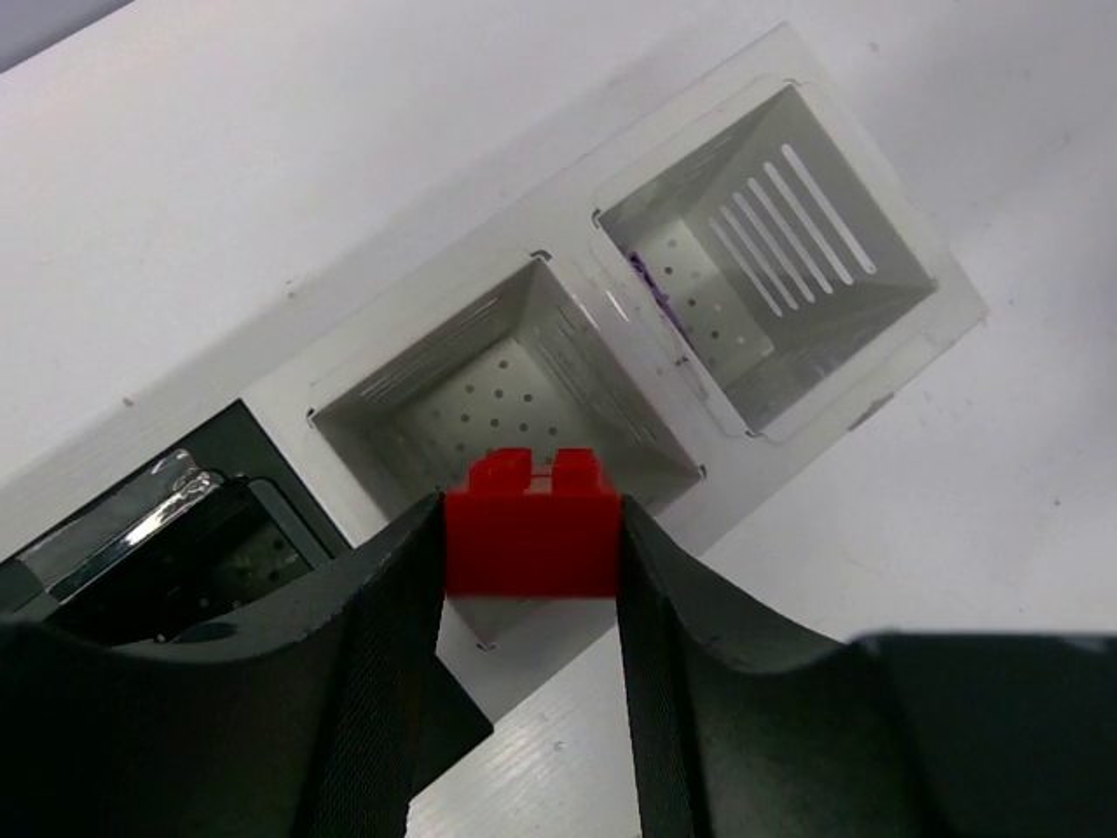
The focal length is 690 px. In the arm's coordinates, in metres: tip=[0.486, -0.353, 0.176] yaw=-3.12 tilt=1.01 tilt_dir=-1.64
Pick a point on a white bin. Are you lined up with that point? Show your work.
White bin: pixel (498, 393)
Going straight down, the gripper lands at: (528, 504)
Error right in the picture ≈ -0.002 m
Error up in the picture ≈ 0.046 m
Picture right, in the arm's axes = (cos(yaw), sin(yaw)) = (cos(-3.12), sin(-3.12)) = (-1.000, -0.022)
Picture up, in the arm's axes = (-sin(yaw), cos(yaw)) = (0.022, -1.000)
Move = error right × picture right + error up × picture up = -0.002 × (-1.000, -0.022) + 0.046 × (0.022, -1.000) = (0.003, -0.046) m
Target = tip + move = (0.486, -0.353) + (0.003, -0.046) = (0.489, -0.399) m
Distance to move = √(0.003² + (-0.046)²) = 0.046 m
Lined up (within 0.02 m)? 0.046 ≥ 0.02, so no
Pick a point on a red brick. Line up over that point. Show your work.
Red brick: pixel (533, 526)
Going straight down, the gripper lands at: (528, 504)
Error right in the picture ≈ -0.001 m
Error up in the picture ≈ -0.004 m
Picture right, in the arm's axes = (cos(yaw), sin(yaw)) = (cos(-3.12), sin(-3.12)) = (-1.000, -0.022)
Picture up, in the arm's axes = (-sin(yaw), cos(yaw)) = (0.022, -1.000)
Move = error right × picture right + error up × picture up = -0.001 × (-1.000, -0.022) + (-0.004) × (0.022, -1.000) = (0.001, 0.004) m
Target = tip + move = (0.486, -0.353) + (0.001, 0.004) = (0.487, -0.349) m
Distance to move = √(0.001² + 0.004²) = 0.004 m
Lined up before the move (within 0.02 m)? 0.004 < 0.02, so yes
